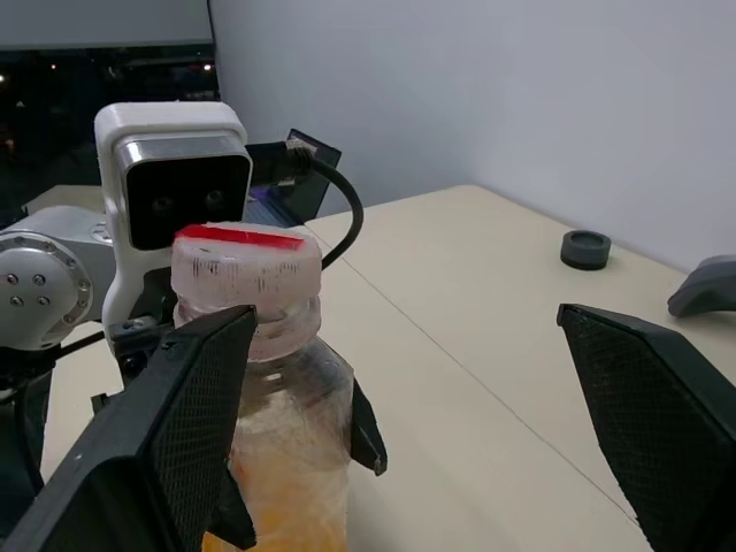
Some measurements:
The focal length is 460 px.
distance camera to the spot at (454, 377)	17.5 in
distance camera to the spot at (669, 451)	2.6 in
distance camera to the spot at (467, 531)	12.3 in
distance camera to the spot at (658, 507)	2.7 in
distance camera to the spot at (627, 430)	3.0 in
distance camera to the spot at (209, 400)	2.9 in
